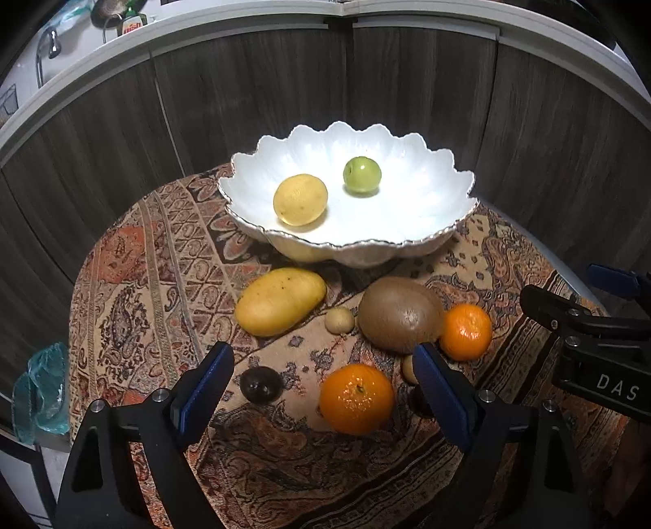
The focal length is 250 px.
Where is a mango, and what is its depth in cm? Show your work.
Position in the image: (280, 302)
Edges: (241, 328), (315, 272)
Apparent size = √((315 - 241)² + (328 - 272)²) = 93 px
True size ≈ 7.4 cm
Depth = focal length · true size / apparent size = 250 · 7.4 / 93 = 19.9 cm
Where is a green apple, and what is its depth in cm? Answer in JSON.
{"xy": [361, 175], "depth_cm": 28.1}
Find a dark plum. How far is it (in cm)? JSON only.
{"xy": [261, 385], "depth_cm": 15.2}
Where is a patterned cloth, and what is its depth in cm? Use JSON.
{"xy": [163, 261], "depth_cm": 25.7}
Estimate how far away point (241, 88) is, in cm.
39.5
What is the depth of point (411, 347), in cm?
15.5
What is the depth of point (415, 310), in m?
0.15
